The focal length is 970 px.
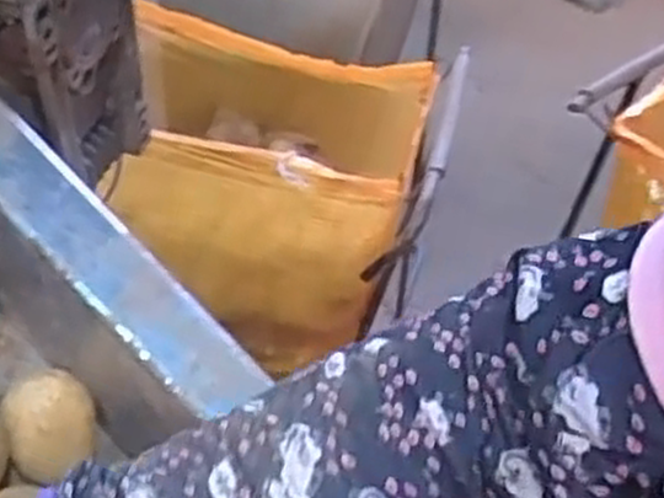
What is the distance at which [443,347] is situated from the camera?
0.33 metres

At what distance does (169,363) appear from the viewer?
43.7 centimetres

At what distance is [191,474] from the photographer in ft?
1.06

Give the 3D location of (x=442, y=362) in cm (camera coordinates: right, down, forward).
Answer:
(3.5, 3.6, 32.1)

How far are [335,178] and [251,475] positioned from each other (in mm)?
527

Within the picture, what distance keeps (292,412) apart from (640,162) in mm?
591

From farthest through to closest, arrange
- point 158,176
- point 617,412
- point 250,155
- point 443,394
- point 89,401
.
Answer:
point 158,176, point 250,155, point 89,401, point 443,394, point 617,412

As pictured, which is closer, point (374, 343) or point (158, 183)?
point (374, 343)

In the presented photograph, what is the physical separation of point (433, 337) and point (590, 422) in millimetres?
62

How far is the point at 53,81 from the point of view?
512mm

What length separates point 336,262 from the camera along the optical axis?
3.340 ft

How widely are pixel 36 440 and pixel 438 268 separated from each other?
1221mm

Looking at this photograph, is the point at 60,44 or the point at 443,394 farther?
the point at 60,44

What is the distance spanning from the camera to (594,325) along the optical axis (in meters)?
0.29

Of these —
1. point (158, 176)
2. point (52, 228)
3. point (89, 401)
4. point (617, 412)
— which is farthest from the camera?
point (158, 176)

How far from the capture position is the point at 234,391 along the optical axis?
0.44 metres

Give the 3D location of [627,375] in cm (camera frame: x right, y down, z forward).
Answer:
(7.9, 3.4, 27.7)

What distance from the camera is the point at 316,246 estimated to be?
1.01m

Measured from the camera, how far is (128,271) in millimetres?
448

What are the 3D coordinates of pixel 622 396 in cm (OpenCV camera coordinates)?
(7.7, 4.0, 27.8)

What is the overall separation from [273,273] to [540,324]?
0.74 metres

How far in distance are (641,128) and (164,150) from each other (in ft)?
1.31

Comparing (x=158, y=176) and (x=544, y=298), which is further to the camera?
(x=158, y=176)
